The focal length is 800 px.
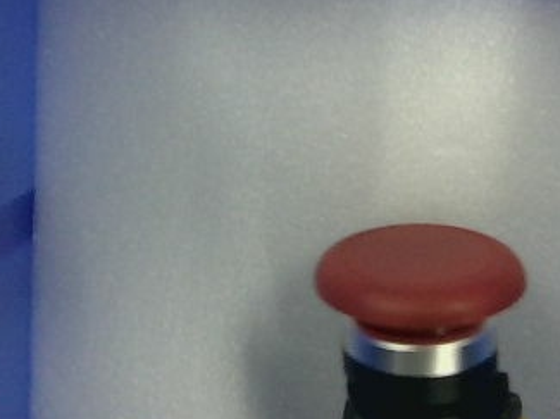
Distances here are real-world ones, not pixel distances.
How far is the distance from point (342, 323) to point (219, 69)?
0.06 metres

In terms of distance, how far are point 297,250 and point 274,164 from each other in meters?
0.02

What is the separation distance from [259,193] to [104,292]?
4.1cm

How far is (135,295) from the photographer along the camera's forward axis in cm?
18.0

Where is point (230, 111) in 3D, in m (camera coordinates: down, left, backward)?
(-0.021, 0.010, -0.167)

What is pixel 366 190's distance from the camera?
0.17 m

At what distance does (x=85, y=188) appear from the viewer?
0.17m

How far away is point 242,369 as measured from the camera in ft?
0.60

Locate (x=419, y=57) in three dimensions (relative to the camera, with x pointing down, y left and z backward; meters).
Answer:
(-0.031, -0.028, -0.161)

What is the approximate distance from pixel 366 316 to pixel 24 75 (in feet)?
0.27

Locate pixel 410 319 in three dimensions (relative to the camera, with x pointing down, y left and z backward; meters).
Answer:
(0.019, -0.023, -0.141)

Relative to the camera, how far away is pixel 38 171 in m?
0.17

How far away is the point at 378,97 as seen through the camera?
0.537 ft

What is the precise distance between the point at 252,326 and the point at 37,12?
80mm

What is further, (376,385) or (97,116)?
(97,116)

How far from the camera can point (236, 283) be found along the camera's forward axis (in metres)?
0.18

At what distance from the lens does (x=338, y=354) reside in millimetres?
179

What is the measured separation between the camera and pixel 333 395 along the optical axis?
18.1 centimetres

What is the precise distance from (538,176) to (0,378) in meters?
0.12

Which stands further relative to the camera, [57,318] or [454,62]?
[57,318]

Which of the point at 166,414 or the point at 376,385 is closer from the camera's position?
the point at 376,385
